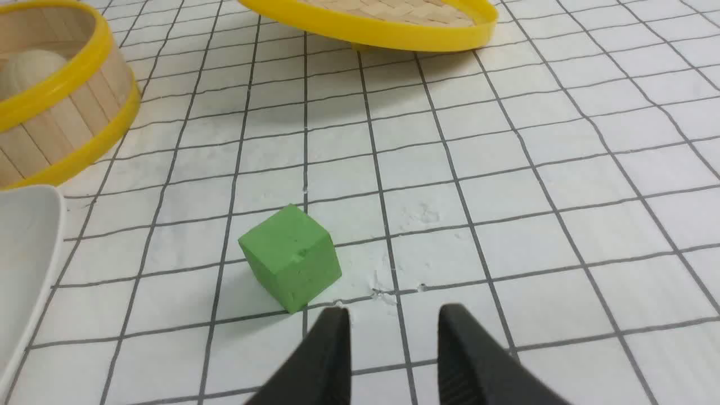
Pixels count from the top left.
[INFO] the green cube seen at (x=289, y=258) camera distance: 9.4 inches.
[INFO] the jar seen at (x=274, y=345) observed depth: No jar in this image.
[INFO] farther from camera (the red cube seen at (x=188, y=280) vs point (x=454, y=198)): Red cube not visible.
